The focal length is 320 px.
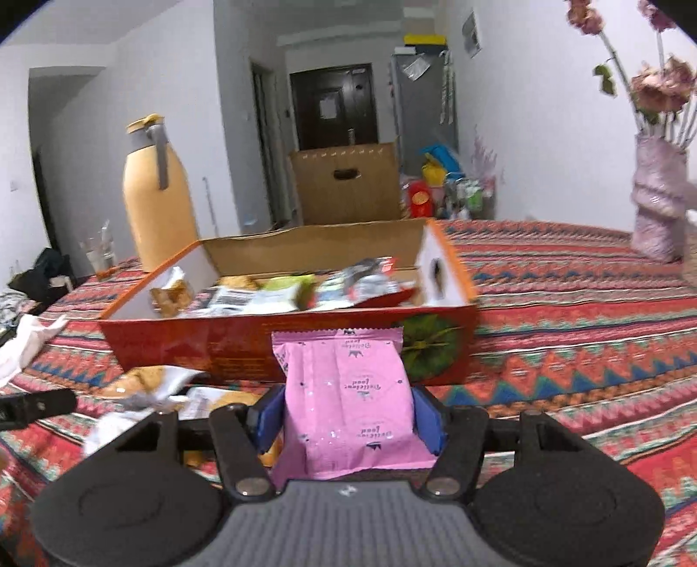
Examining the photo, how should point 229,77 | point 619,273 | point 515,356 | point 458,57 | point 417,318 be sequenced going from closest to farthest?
1. point 417,318
2. point 515,356
3. point 619,273
4. point 458,57
5. point 229,77

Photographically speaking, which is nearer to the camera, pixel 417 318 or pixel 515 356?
pixel 417 318

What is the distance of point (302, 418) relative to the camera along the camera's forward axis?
11.5cm

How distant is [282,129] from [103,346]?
4.148m

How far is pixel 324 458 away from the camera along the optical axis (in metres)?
0.106

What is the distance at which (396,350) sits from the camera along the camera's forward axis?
14.6 centimetres

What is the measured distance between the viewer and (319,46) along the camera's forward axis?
132.72 inches

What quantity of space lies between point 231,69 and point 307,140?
211.0 cm

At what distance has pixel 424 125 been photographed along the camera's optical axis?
98.17 inches

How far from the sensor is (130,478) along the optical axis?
49 mm

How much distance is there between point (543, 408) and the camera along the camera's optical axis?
195 mm

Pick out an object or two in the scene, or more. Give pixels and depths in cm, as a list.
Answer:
- pink packet [349,393]: 12.5 cm
- red box [196,345]: 22.8 cm

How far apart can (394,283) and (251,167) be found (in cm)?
314.2

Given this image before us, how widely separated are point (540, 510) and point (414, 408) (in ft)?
0.255

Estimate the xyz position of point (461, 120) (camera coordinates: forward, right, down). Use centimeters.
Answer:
(226.8, 94.0, -164.2)

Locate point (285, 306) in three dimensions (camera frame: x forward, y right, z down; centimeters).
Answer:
(27.7, -5.5, -0.7)

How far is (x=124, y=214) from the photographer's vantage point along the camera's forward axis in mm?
2647

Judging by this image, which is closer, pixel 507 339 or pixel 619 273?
pixel 507 339
